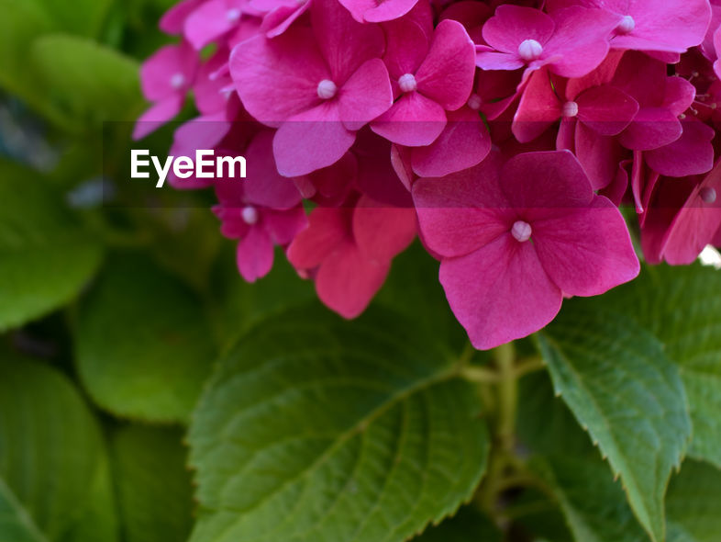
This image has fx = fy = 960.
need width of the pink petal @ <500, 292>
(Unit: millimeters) 22 mm.
